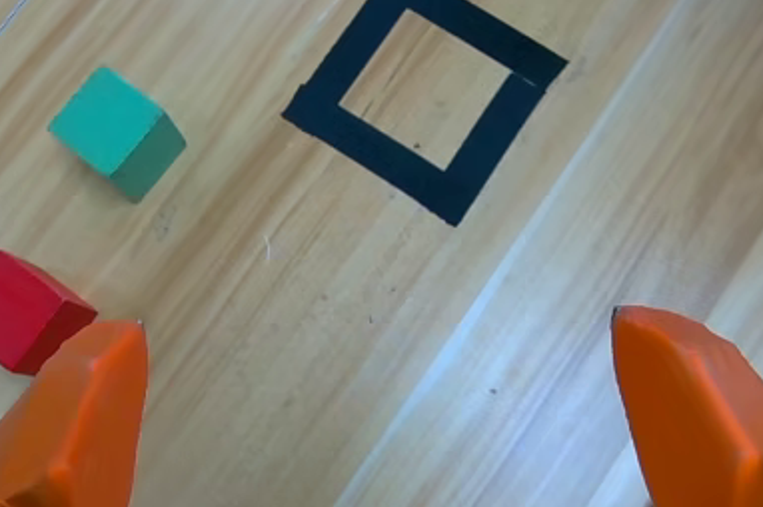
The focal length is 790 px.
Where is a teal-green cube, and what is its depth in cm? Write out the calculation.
Location: (114, 126)
Endpoints: (74, 94), (164, 170)
Size in pixels = sqrt((164 - 74)**2 + (170 - 94)**2) = 118 px
Physical size ~ 5.3 cm
Depth = focal length * physical size / size in pixels = 790 * 5.3 / 118 = 35.5 cm
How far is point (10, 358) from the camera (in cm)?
33.6
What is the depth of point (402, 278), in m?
0.372
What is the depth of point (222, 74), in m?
0.398
